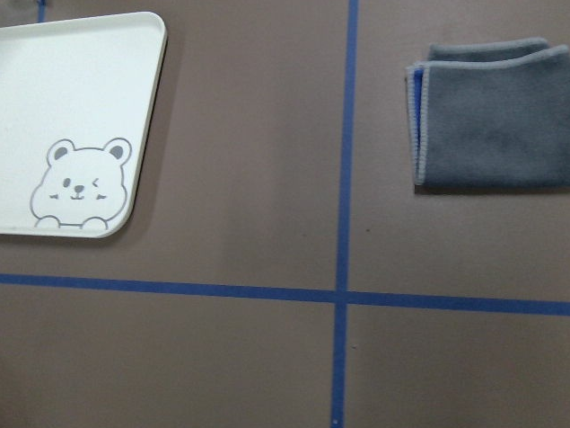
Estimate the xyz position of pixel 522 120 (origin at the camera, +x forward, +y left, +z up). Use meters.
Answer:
(0.337, -0.194, 0.077)

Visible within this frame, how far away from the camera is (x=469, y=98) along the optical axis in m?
0.352

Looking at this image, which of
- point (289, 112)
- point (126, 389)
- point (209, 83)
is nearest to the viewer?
point (126, 389)

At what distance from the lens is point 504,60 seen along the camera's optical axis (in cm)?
35.6

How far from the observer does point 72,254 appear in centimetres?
41.3

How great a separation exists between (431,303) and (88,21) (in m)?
0.490

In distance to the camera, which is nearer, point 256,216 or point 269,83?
point 256,216

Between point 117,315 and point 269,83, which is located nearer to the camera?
point 117,315

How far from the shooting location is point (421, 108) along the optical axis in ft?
1.182

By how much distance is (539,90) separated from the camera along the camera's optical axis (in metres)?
0.338

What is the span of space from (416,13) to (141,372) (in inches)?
16.54

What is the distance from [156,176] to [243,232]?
11.3 centimetres

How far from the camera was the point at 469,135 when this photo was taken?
0.343 m

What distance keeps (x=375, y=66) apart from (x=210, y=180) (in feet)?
0.631

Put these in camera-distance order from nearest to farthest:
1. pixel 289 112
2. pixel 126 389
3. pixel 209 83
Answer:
pixel 126 389 → pixel 289 112 → pixel 209 83

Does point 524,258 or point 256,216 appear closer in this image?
point 524,258

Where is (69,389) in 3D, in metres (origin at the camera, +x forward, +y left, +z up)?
(0.372, 0.193, -0.157)

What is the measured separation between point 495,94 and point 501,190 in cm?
8.2

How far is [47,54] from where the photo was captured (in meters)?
0.504

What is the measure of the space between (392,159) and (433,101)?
6.0cm

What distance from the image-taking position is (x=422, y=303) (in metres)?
0.325

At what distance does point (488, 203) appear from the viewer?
335 millimetres

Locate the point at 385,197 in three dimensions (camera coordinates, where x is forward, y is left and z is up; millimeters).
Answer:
(356, -86, 14)
